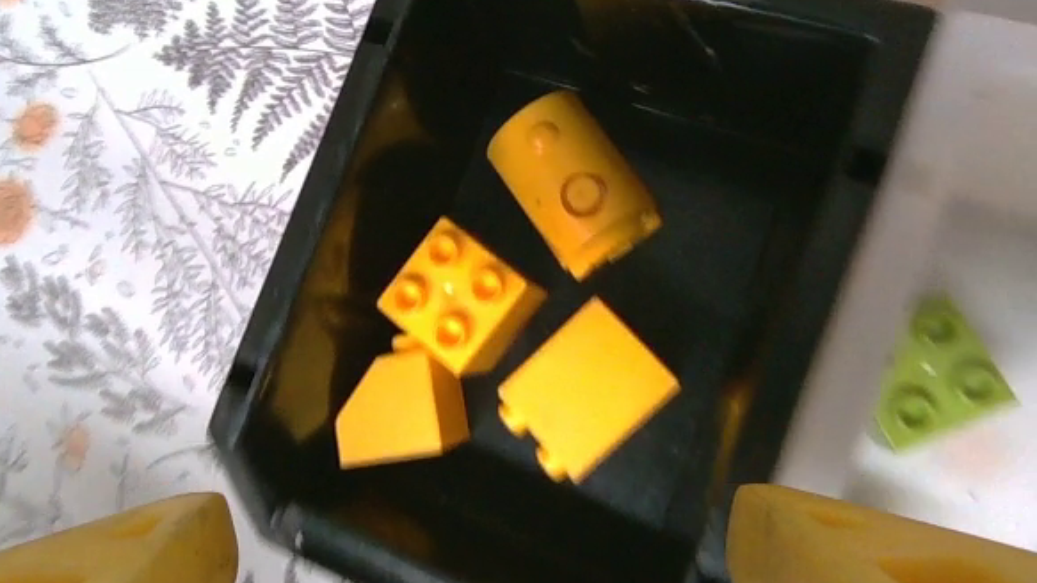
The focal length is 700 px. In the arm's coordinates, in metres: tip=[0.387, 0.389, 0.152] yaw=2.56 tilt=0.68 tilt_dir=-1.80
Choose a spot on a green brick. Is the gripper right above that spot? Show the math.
Green brick: pixel (943, 381)
Going straight down, the gripper lands at: (575, 455)
Gap right in the picture ≈ 0.093 m
Gap up in the picture ≈ 0.017 m
Picture right, in the arm's axes = (cos(yaw), sin(yaw)) = (cos(2.56), sin(2.56)) = (-0.836, 0.549)
Picture up, in the arm's axes = (-sin(yaw), cos(yaw)) = (-0.549, -0.836)
Move = gap right · picture right + gap up · picture up = 0.093 · (-0.836, 0.549) + 0.017 · (-0.549, -0.836) = (-0.087, 0.037) m
Target = tip + move = (0.387, 0.389) + (-0.087, 0.037) = (0.300, 0.426) m
Length of the move = √((-0.087)² + 0.037²) = 0.095 m
Lined up (within 0.02 m)? 0.095 ≥ 0.02, so no
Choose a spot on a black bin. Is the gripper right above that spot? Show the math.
Black bin: pixel (749, 93)
Going straight down, the gripper lands at: (575, 455)
Gap right in the picture ≈ 0.051 m
Gap up in the picture ≈ 0.093 m
Picture right, in the arm's axes = (cos(yaw), sin(yaw)) = (cos(2.56), sin(2.56)) = (-0.836, 0.549)
Picture up, in the arm's axes = (-sin(yaw), cos(yaw)) = (-0.549, -0.836)
Move = gap right · picture right + gap up · picture up = 0.051 · (-0.836, 0.549) + 0.093 · (-0.549, -0.836) = (-0.094, -0.050) m
Target = tip + move = (0.387, 0.389) + (-0.094, -0.050) = (0.293, 0.339) m
Length of the move = √((-0.094)² + (-0.050)²) = 0.106 m
Lined up (within 0.02 m)? 0.106 ≥ 0.02, so no
